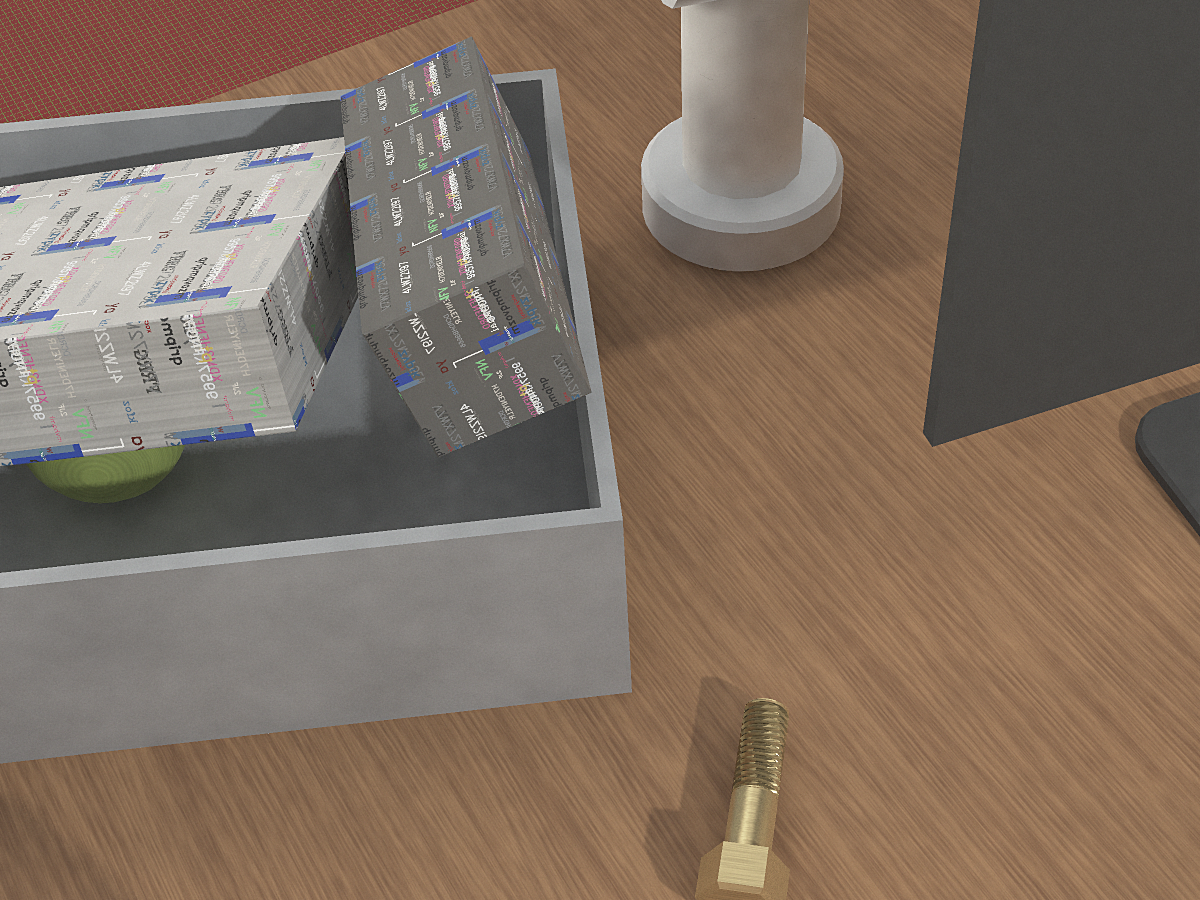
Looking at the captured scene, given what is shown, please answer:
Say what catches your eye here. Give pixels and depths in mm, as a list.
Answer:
- bolt [751, 814]: 737 mm

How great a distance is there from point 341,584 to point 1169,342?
341 millimetres

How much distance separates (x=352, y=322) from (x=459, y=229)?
24.8 cm

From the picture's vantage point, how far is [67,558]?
87.1 cm

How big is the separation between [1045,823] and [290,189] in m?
0.428

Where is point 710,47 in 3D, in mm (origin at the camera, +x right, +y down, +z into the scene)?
(55, -202, 910)

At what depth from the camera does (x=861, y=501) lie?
87.7 centimetres

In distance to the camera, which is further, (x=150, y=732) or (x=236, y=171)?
(x=236, y=171)

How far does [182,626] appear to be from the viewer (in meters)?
0.740

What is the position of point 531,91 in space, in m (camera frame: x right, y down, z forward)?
(-0.035, -0.182, 0.920)

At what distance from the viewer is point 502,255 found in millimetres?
709

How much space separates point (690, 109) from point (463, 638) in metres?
0.335

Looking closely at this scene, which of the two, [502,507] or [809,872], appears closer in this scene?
[809,872]

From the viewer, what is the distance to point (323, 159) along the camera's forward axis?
84.4 cm

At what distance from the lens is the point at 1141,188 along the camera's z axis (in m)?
0.639

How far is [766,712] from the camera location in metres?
0.769

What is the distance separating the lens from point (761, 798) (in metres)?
0.742

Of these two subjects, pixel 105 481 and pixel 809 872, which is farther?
pixel 105 481
